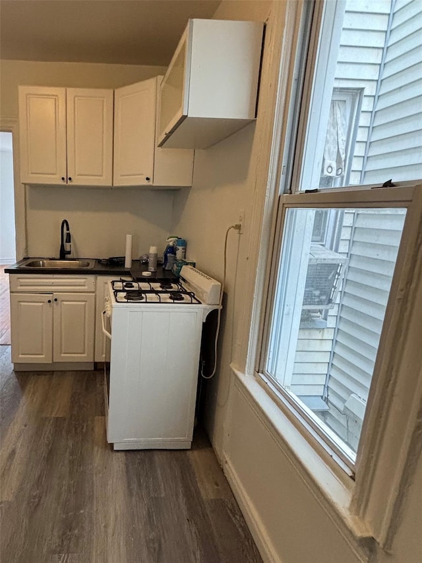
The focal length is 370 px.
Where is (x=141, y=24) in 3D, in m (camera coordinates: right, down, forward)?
(-0.46, -1.71, 2.49)

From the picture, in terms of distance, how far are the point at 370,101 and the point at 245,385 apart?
1243 millimetres

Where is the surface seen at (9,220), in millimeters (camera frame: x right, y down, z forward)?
(-4086, -1237, 7582)

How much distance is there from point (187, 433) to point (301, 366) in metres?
0.98

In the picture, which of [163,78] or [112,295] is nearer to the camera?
[112,295]

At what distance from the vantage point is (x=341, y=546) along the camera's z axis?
103cm

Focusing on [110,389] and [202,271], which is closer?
[110,389]

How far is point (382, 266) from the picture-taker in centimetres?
109

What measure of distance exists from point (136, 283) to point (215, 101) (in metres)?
1.24

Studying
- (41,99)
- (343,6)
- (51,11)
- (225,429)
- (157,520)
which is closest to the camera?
(343,6)

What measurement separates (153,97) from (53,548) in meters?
2.78

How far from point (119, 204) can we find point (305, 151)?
7.74 feet

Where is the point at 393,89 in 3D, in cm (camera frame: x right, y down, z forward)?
(53, -56, 109)

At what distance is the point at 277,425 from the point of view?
1.43 meters

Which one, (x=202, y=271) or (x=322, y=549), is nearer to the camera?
(x=322, y=549)

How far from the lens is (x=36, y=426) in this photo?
91.4 inches

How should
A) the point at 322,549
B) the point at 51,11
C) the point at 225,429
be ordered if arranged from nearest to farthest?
1. the point at 322,549
2. the point at 225,429
3. the point at 51,11

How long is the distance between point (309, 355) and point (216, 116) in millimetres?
1147

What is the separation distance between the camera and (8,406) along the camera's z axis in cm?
252

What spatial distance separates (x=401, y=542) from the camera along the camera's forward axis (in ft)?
2.78

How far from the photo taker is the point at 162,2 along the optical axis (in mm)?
2221

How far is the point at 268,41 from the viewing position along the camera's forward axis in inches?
64.4

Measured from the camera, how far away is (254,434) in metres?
1.67
